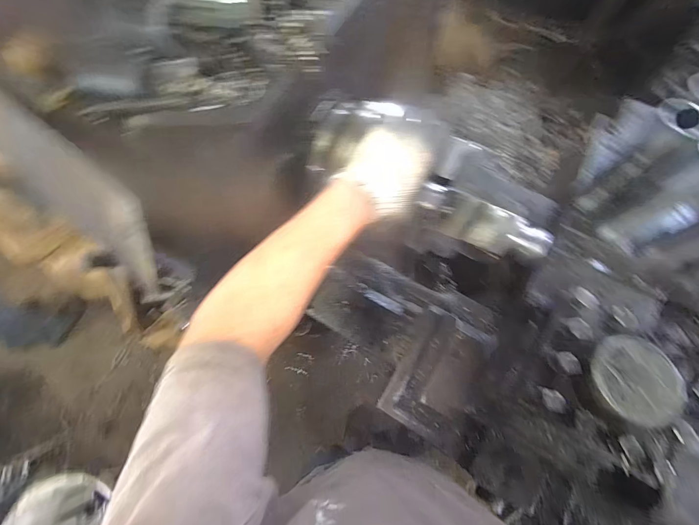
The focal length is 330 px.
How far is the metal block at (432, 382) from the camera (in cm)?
56.0
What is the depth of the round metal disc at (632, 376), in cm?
34.1
